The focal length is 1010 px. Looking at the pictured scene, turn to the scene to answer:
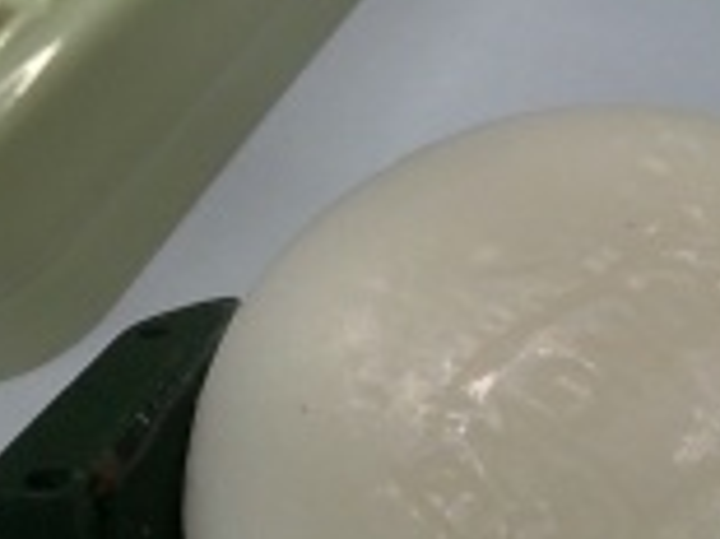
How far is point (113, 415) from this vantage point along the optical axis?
7.7cm

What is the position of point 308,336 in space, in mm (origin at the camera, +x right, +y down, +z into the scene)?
(-3, 5, 75)

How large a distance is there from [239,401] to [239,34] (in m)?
0.07

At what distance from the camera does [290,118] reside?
0.485 ft

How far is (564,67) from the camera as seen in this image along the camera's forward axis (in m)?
0.15

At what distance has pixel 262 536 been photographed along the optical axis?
0.07 m

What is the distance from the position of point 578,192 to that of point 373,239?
0.02 meters

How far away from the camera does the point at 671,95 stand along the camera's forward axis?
143mm

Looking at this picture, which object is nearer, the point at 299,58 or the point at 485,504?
the point at 485,504

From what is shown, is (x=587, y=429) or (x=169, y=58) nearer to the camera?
(x=587, y=429)

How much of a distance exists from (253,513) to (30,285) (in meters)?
0.06

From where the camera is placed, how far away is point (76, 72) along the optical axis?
115 millimetres

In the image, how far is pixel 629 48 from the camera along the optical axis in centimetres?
14.8

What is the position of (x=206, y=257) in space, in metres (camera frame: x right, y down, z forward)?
(-0.019, -0.001, 0.137)

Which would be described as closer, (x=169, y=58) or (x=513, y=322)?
(x=513, y=322)

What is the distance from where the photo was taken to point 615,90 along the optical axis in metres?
0.14

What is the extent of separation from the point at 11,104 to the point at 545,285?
0.06 meters

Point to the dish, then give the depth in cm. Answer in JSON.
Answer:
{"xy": [11, 248], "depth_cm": 11.7}
